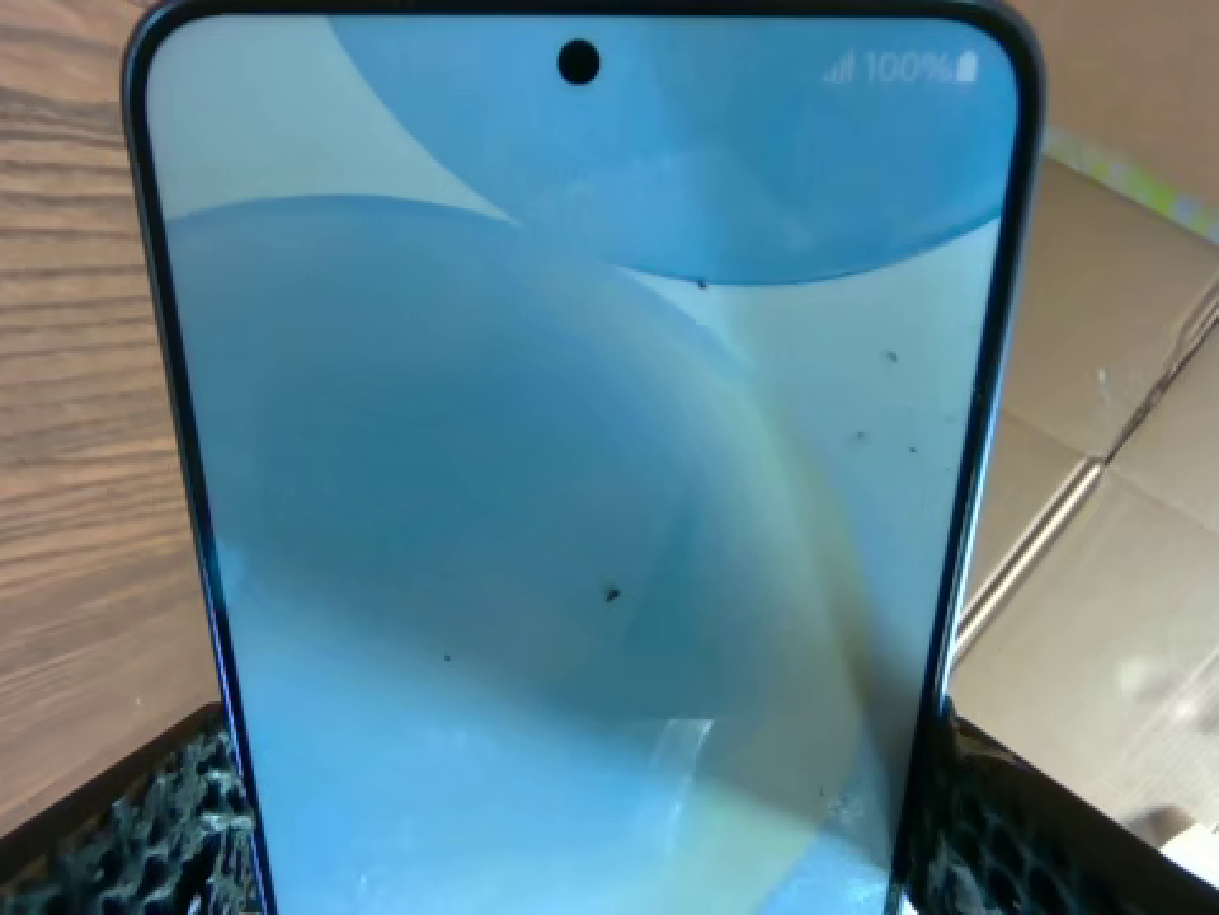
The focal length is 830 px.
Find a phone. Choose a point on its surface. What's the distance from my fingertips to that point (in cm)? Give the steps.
Where the fingertips would meet: at (588, 751), depth ≈ 9.5 cm
Phone: at (585, 245), depth ≈ 6.9 cm
Forward = object depth − fingertip depth = 6.9 − 9.5 = -2.6 cm
Right of the fingertips ≈ 0.0 cm
Down from the fingertips ≈ -5.2 cm
Straight-line distance = √(forward² + right² + down²) = √((-2.6)² + 0.0² + (-5.2)²) = 5.8 cm
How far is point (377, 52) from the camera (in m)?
0.064
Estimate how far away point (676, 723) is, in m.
0.085
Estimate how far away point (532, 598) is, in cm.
8.1
